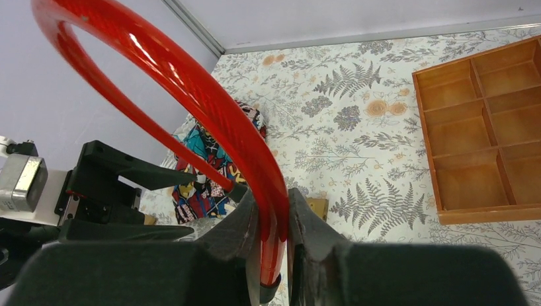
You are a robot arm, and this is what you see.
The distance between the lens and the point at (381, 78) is 587 mm.
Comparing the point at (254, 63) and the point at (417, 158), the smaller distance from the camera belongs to the point at (417, 158).
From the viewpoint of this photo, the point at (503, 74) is 453 mm away.
